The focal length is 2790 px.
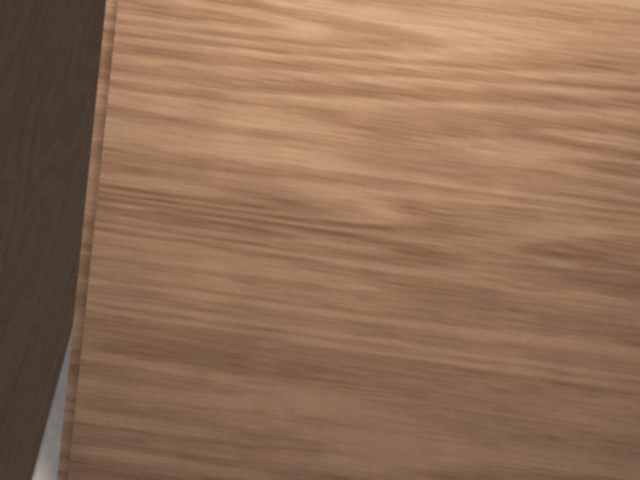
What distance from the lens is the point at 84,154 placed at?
3.78m

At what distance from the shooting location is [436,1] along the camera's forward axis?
1705mm

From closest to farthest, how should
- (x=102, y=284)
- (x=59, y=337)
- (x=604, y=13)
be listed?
(x=604, y=13)
(x=102, y=284)
(x=59, y=337)

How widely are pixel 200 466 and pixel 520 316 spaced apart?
0.809 feet

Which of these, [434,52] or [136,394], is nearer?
[434,52]

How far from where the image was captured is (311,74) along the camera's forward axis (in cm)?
173.5

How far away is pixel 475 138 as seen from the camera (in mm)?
1750

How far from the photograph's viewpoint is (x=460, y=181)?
1766mm

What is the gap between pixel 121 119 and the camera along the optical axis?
1.76 m

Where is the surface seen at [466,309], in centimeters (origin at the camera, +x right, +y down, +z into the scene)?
(9.5, 4.5, 181.2)

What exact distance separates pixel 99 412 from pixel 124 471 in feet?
0.16

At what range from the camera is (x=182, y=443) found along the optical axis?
187.7 cm

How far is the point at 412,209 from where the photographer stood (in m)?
1.78

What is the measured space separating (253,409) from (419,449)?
0.12m

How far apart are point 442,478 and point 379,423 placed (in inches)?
2.37

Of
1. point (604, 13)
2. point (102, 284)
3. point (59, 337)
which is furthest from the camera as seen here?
point (59, 337)

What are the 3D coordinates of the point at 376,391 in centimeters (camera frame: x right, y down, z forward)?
(3.7, 10.0, 184.7)

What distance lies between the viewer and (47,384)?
10.782 ft

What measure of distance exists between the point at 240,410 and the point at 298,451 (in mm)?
50

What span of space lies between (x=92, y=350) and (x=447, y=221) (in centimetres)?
25.6

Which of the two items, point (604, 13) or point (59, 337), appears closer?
point (604, 13)

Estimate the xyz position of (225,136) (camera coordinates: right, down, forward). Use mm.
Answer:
(-60, -65, 1761)
